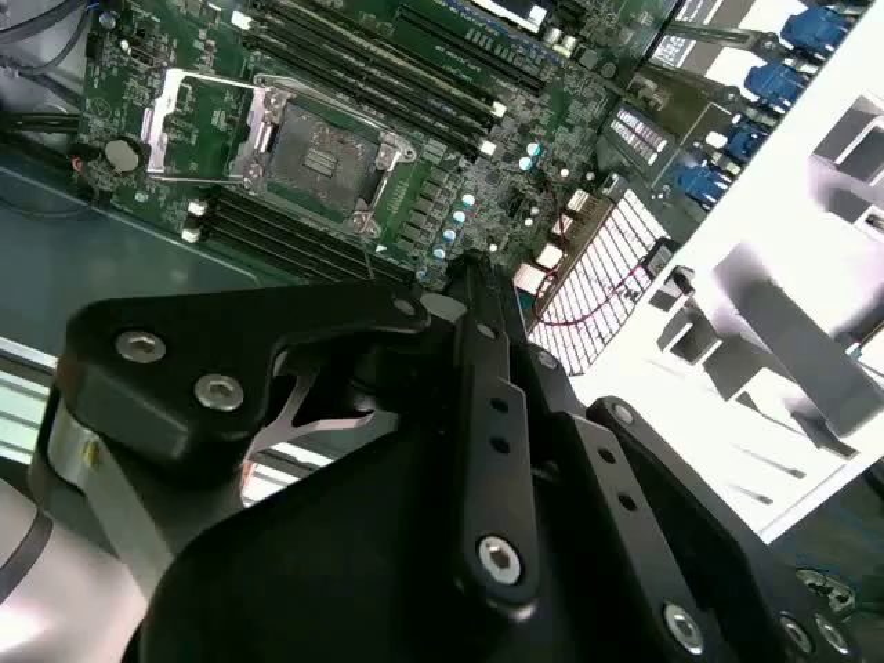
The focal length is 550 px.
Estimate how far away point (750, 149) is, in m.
0.206
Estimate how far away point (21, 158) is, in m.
0.356
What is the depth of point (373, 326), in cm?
10.7
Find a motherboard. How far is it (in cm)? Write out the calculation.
Pixel: (311, 138)
Opposite edges: (78, 144), (596, 144)
Apparent size = 596 - 78 = 518 px
Actual size ≈ 32.1 cm
Distance from the camera = focal length × actual size / apparent size = 550 × 32.1 / 518 = 34.1 cm
